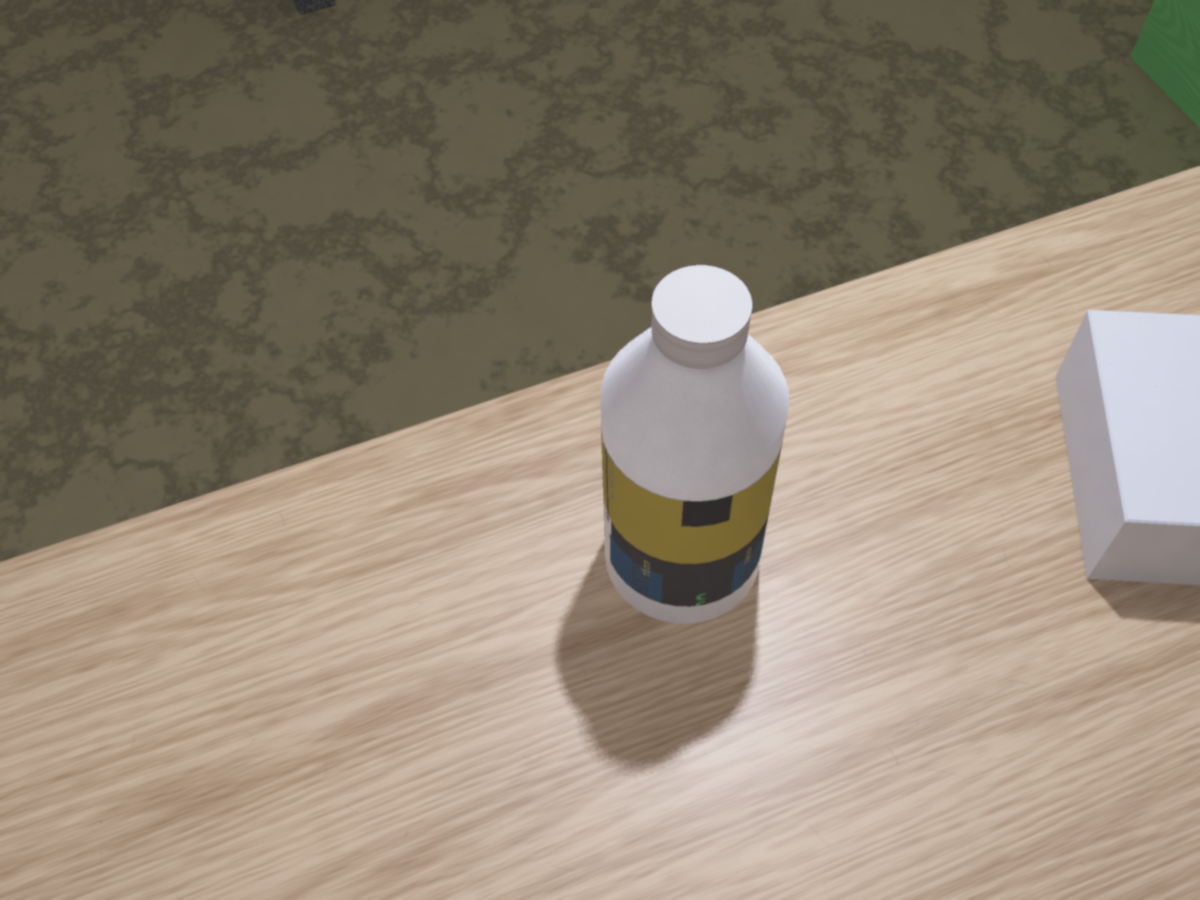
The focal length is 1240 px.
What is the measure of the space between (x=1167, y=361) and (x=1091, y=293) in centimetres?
8.9

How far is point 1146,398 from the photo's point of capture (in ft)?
1.594

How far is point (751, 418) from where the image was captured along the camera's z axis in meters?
0.394

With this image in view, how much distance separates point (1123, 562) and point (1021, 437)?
0.244ft

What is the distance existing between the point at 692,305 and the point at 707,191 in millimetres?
1430

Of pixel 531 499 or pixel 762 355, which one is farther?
pixel 531 499

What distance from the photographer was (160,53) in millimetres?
1945

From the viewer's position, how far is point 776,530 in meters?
0.510

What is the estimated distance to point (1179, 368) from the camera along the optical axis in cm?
49.3

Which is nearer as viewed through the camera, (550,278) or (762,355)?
(762,355)

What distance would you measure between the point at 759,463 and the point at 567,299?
127.2 centimetres

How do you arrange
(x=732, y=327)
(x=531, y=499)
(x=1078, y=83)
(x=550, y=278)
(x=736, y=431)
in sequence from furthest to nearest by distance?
(x=1078, y=83) → (x=550, y=278) → (x=531, y=499) → (x=736, y=431) → (x=732, y=327)

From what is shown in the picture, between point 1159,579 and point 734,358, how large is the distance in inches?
8.92

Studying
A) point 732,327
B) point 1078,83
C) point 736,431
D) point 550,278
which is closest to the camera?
point 732,327

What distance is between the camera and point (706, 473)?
0.396 m

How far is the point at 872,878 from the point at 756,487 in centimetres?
14.4

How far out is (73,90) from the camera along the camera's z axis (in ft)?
6.238

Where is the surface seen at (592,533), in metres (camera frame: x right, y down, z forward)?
(-0.003, 0.034, 0.511)

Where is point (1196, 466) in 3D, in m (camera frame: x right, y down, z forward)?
(0.225, 0.006, 0.468)

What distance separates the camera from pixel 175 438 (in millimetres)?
1544

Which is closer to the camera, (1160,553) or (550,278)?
(1160,553)

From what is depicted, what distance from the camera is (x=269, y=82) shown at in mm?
1903

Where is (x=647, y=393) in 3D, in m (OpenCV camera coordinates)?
(0.015, -0.018, 0.391)
